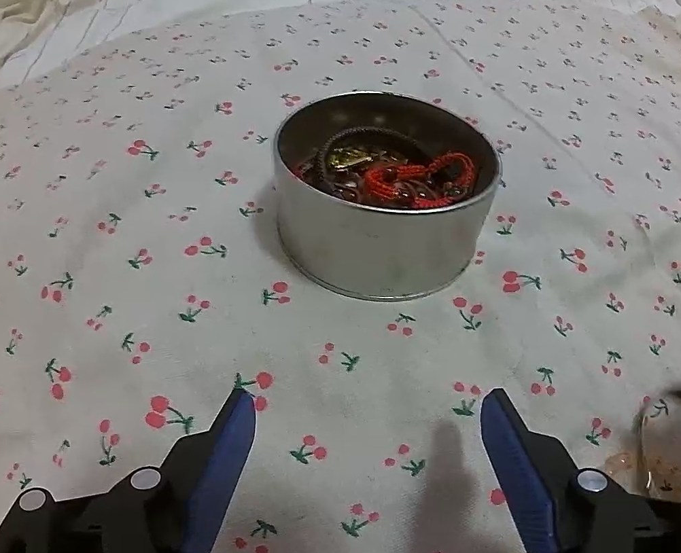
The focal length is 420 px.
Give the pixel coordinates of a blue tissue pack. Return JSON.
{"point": null}
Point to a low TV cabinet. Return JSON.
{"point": null}
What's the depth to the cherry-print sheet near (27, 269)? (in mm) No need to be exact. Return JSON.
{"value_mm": 170}
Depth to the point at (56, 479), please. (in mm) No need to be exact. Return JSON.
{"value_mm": 121}
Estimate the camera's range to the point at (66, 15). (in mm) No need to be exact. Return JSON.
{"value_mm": 432}
